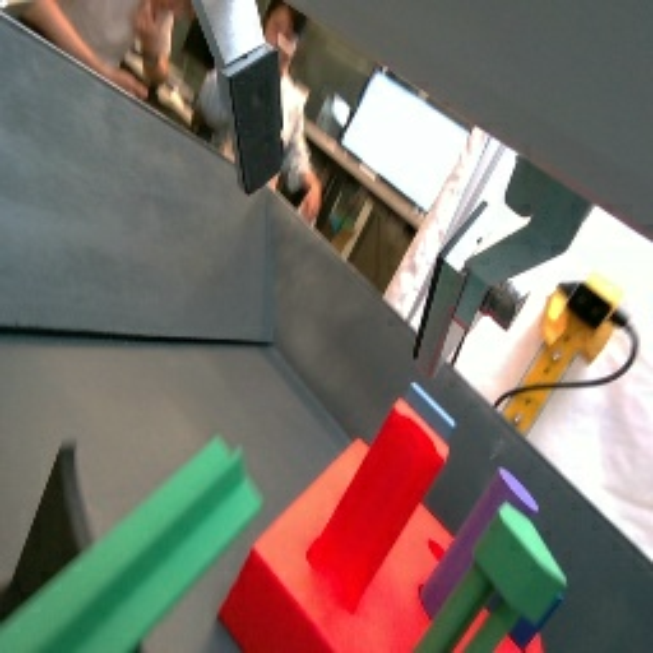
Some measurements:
1. How much farther into the scene does the spot at pixel x=378, y=161 lie than the spot at pixel x=552, y=626?
Roughly 168.7 centimetres.
2. how far is it the spot at pixel x=57, y=366 to the spot at pixel x=396, y=279
Roughly 46.6 centimetres.
3. Could you estimate how far the spot at pixel x=128, y=394 is from the camera?
Roughly 35.5 centimetres.
